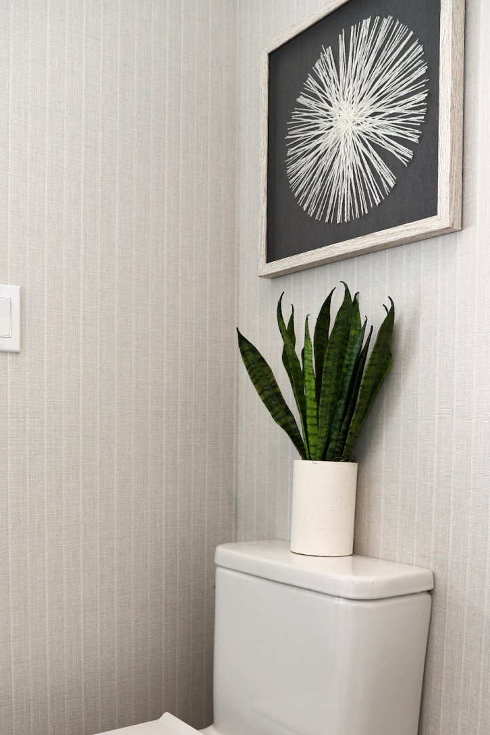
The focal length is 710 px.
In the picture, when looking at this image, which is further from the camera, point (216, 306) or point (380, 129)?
point (216, 306)

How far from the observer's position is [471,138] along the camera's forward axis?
107 centimetres

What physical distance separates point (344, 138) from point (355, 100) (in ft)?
0.21

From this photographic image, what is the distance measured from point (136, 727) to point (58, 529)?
0.37 meters

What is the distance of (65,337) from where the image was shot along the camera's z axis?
1311 mm

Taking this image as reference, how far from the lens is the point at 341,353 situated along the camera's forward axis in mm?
1151

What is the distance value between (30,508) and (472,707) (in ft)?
2.58

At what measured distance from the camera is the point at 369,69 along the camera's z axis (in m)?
1.23

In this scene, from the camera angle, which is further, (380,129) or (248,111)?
(248,111)

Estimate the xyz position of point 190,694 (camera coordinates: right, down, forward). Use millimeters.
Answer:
(-112, 672, 1437)

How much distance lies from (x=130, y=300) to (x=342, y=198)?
0.44 m

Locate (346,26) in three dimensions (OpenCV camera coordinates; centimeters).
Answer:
(18, -59, 128)

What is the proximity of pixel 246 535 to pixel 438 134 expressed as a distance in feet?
2.78

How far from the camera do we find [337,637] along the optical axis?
100cm

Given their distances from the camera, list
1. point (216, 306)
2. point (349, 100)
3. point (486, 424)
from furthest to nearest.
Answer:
point (216, 306) > point (349, 100) > point (486, 424)

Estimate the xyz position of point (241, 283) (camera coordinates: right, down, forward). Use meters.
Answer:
(-0.01, -0.18, 1.53)

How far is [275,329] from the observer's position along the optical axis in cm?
144

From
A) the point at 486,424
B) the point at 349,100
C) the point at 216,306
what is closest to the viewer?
the point at 486,424

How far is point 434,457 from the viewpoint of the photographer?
43.2 inches

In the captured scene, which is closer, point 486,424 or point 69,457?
point 486,424

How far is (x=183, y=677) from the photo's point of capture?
4.69 feet

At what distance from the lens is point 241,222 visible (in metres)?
1.54

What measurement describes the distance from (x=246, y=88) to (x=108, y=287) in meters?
0.55
